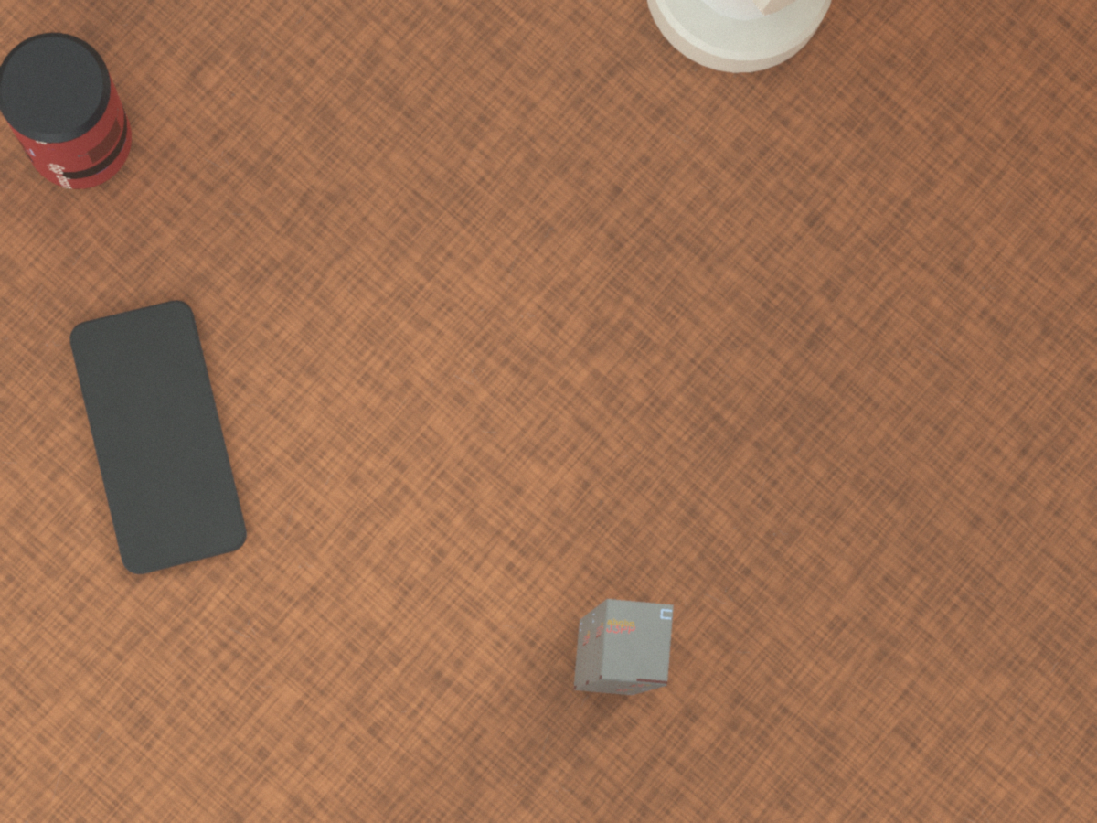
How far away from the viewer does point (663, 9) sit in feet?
4.956

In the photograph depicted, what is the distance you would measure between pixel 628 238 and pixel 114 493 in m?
0.358

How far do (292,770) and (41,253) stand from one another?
0.356 metres

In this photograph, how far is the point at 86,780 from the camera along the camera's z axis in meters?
1.452

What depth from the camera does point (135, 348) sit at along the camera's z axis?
4.866 feet

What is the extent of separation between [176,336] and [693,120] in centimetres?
35.5

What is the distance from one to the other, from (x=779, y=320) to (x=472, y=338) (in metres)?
0.195

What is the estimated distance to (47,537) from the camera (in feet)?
4.827

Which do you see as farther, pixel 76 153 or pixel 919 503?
pixel 919 503

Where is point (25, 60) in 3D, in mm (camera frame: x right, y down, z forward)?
(-303, -203, 1389)

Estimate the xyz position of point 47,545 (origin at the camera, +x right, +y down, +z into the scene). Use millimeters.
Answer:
(-306, 82, 1470)

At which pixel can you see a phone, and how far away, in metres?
(157, 437), 1.476 metres

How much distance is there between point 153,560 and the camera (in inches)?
57.68

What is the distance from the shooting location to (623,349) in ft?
4.957

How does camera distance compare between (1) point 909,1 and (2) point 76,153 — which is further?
(1) point 909,1

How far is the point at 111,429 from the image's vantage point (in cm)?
147.5

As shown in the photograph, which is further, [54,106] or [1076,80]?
[1076,80]

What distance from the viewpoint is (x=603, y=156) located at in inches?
60.16
